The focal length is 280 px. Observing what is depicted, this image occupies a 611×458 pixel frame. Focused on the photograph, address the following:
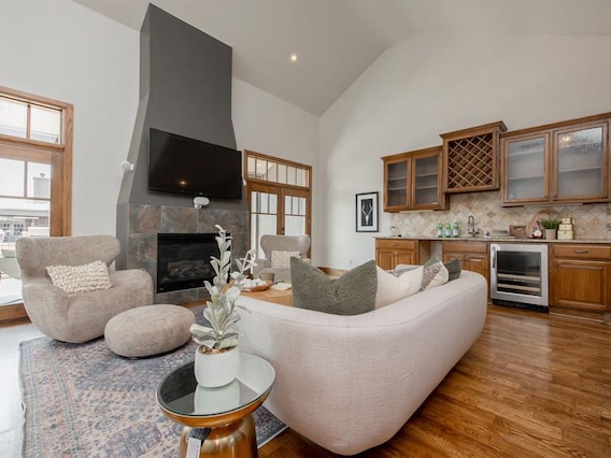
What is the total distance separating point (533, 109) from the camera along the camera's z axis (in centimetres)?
390

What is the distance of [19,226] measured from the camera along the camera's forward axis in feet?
10.7

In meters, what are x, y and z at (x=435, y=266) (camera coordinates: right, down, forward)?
(0.82, 0.23, 1.79)

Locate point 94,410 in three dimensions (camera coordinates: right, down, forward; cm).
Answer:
(-114, 97, 153)

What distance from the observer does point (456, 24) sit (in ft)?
14.1

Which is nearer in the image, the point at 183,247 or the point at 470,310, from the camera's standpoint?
the point at 470,310

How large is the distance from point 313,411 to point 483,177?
409 cm

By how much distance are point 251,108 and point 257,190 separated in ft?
5.02

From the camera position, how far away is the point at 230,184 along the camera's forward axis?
444 centimetres

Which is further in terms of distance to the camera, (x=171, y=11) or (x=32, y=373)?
(x=171, y=11)

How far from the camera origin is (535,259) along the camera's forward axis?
134 inches

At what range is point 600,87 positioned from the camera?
3459 millimetres

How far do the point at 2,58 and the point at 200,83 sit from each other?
2.06 meters

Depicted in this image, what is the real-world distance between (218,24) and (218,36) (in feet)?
0.62

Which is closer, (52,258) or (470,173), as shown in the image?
(52,258)

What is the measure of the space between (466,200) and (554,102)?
1613 millimetres

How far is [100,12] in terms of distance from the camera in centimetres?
362

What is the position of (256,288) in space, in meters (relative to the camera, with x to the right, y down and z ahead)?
(-0.46, 0.56, 2.65)

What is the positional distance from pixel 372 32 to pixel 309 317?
18.3 ft

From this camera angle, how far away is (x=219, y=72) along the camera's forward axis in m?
4.39

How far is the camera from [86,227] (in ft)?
11.7

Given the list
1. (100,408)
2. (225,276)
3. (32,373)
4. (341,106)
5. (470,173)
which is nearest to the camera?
(225,276)

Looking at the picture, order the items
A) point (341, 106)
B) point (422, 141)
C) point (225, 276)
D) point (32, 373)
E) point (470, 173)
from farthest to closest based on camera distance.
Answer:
point (341, 106) → point (422, 141) → point (470, 173) → point (32, 373) → point (225, 276)
